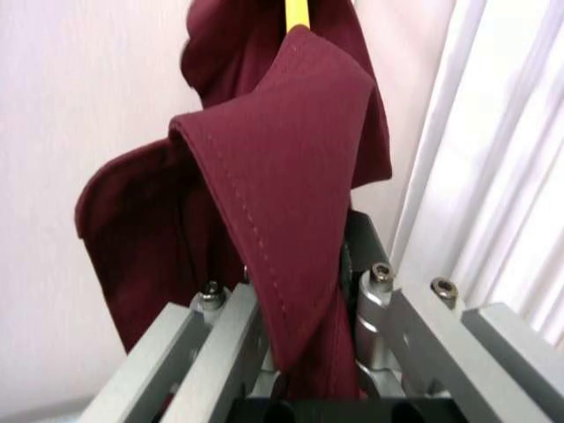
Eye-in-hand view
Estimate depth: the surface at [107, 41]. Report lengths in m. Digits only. 0.380
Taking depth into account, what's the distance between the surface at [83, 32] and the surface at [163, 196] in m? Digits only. 0.378
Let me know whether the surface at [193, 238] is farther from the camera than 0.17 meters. No
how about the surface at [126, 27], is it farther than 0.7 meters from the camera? No
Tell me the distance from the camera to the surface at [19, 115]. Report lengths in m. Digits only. 0.379
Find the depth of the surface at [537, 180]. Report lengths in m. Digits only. 0.377
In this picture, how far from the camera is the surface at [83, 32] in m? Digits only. 0.370
